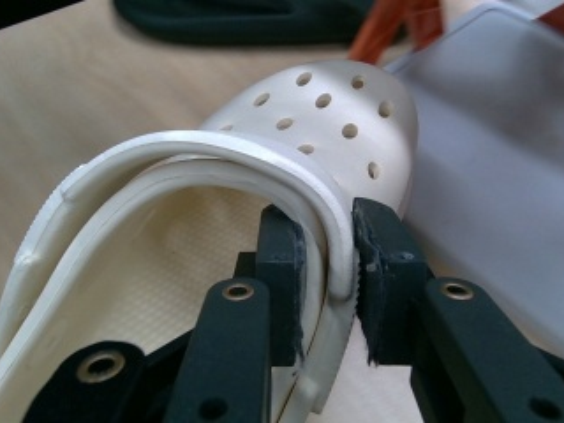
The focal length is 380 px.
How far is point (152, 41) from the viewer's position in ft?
1.081

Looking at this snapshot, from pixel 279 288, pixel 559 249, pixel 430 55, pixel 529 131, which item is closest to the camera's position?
pixel 279 288

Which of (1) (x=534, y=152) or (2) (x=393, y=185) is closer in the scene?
(2) (x=393, y=185)

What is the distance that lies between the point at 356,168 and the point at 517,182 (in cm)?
15.3

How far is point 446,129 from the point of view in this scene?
25.8 centimetres

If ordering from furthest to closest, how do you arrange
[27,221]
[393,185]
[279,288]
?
[27,221], [393,185], [279,288]

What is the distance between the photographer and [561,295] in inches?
7.50

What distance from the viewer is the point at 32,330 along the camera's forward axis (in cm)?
9.3

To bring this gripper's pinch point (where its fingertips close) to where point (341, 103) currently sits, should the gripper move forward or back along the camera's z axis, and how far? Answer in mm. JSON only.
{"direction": "forward", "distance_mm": 48}

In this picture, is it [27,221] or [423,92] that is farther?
[423,92]

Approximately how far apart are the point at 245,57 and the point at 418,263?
0.284m

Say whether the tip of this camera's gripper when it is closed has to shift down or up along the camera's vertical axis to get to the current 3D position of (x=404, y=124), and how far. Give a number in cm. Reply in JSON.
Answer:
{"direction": "up", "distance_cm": 4.4}

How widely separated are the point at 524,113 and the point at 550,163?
46 mm

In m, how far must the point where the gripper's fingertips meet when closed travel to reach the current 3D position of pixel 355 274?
0.026

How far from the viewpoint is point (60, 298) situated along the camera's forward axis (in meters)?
0.095

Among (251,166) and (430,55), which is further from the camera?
(430,55)

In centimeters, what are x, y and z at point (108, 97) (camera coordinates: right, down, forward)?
(-13.0, -8.5, 28.9)

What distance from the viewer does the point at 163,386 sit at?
0.062m

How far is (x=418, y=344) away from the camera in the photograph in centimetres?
7.2

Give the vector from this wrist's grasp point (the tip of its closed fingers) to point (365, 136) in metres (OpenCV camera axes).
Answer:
(0.020, -0.035, 0.035)

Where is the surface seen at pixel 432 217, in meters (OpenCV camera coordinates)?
(0.087, 0.004, 0.218)

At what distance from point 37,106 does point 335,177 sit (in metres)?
0.259

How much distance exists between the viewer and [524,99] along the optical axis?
0.274 meters

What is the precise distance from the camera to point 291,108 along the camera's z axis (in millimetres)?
160

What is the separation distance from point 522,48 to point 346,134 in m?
0.251

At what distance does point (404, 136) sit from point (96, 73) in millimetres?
260

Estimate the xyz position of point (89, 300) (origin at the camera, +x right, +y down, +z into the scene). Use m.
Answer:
(-0.052, 0.024, 0.104)
